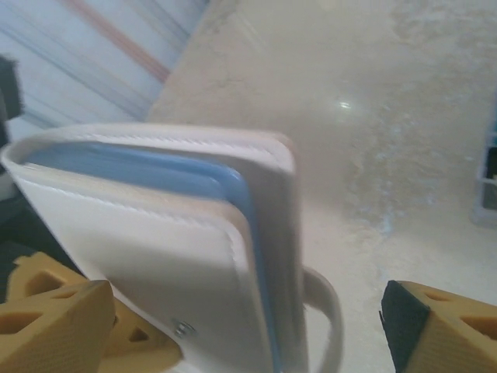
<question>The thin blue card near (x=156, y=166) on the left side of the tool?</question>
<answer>Yes</answer>
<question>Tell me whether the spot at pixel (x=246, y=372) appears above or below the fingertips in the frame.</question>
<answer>Below</answer>
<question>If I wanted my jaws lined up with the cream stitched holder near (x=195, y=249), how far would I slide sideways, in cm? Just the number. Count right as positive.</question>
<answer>-1.1</answer>
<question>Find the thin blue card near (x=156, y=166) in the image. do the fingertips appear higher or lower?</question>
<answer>Lower</answer>
